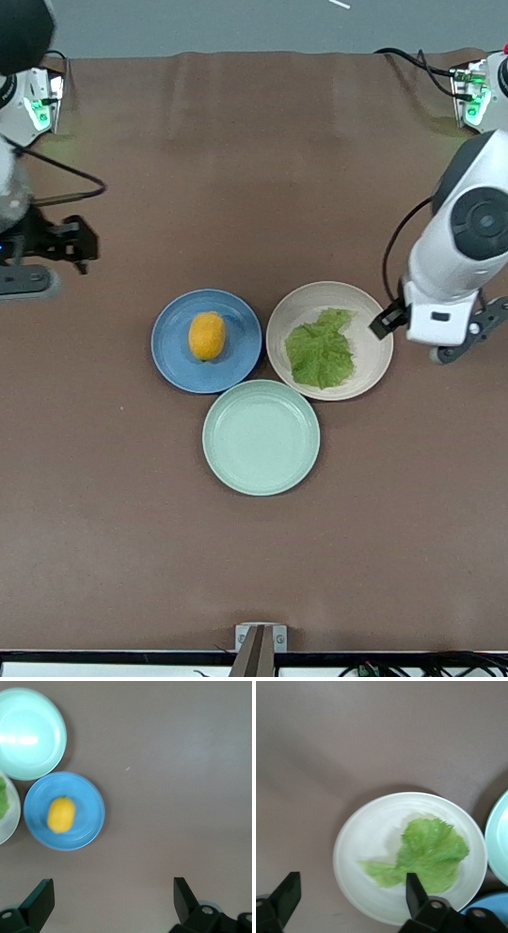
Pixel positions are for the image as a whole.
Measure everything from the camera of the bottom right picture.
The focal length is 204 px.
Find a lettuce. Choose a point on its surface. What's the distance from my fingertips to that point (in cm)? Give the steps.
Where the fingertips would meet: at (353, 886), depth ≈ 16.4 cm
Lettuce: at (427, 851), depth ≈ 31.6 cm
Forward = object depth − fingertip depth = 31.6 − 16.4 = 15.2 cm
Right of the fingertips ≈ 10.6 cm
Down from the fingertips ≈ 0.3 cm
Total distance = √(forward² + right² + down²) = √(15.2² + 10.6² + 0.3²) = 18.5 cm
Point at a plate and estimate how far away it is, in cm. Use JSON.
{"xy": [364, 855], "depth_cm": 33.5}
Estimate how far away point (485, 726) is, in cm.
27.7
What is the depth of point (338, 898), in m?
0.374
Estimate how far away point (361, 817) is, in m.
0.306
